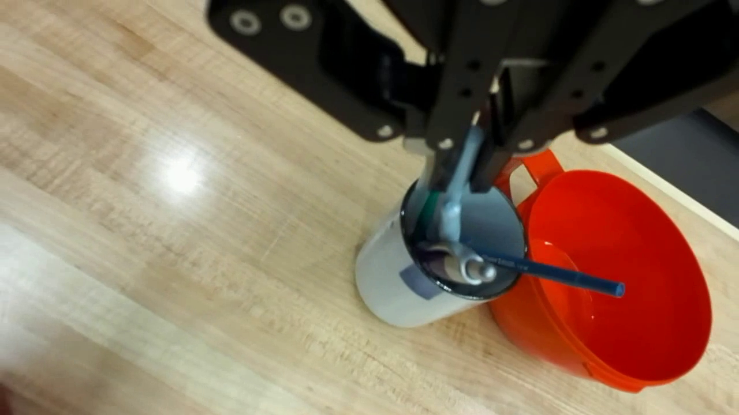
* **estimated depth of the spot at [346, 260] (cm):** 30.0
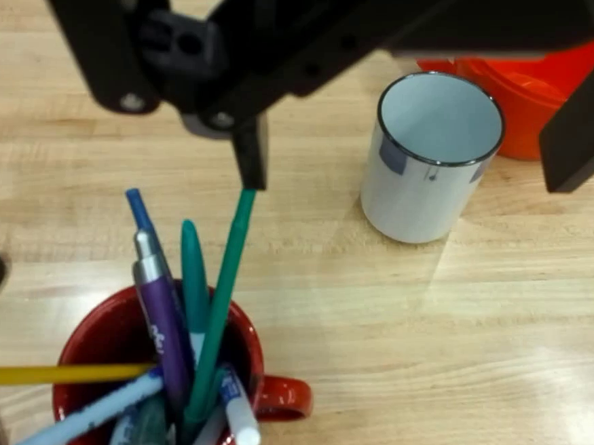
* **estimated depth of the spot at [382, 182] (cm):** 30.9
